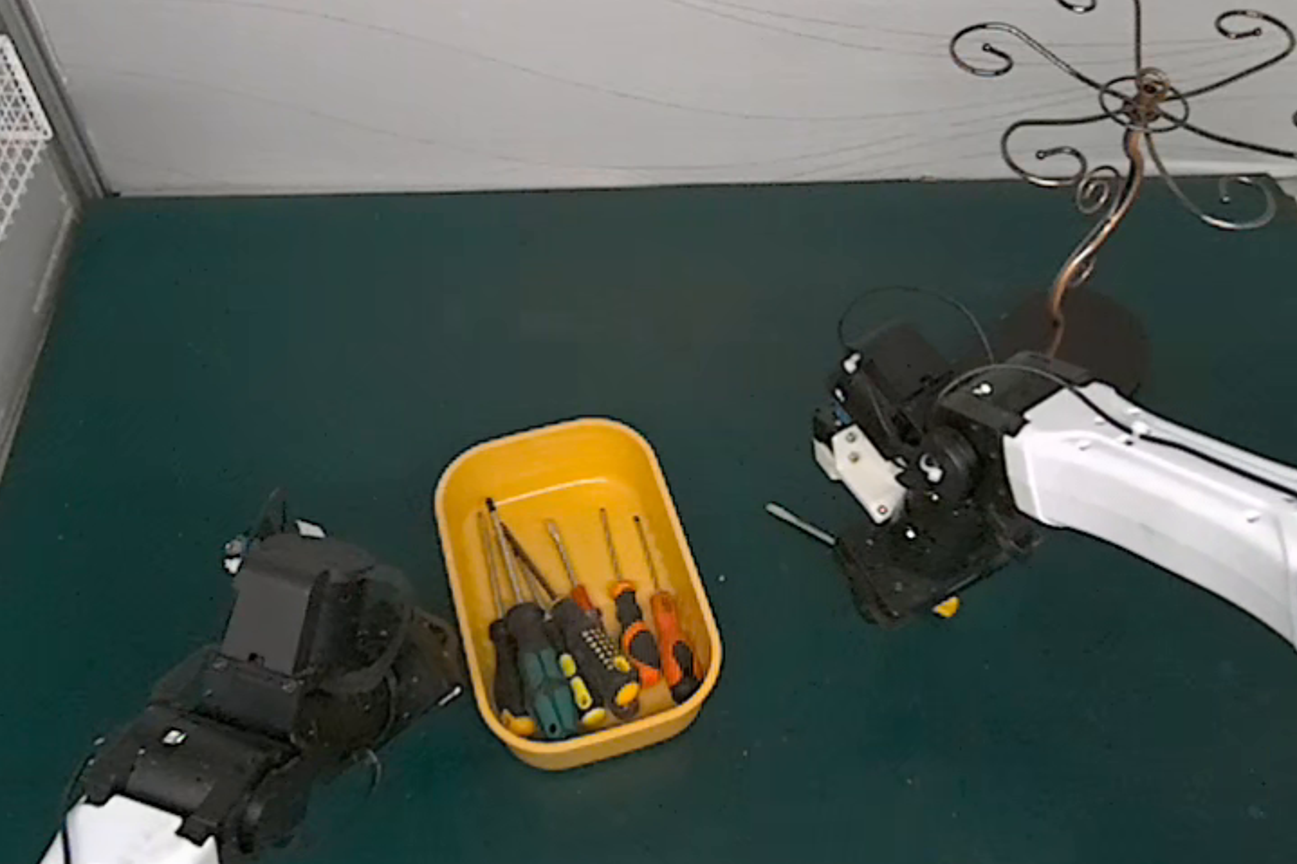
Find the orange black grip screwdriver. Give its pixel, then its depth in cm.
(675, 662), 90.6 cm
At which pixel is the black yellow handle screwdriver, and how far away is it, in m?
(511, 626), 0.920 m
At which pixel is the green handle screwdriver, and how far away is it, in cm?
(531, 641), 90.9 cm
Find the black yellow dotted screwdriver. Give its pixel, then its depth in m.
(597, 655), 0.890 m
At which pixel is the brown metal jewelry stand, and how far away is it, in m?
(1083, 159), 0.788 m
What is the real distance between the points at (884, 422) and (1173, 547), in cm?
21.0
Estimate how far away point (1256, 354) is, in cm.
109.6
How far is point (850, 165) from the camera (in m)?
1.250
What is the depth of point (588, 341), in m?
1.152
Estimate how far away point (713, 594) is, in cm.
91.6
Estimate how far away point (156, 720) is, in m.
0.602
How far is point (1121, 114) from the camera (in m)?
0.842
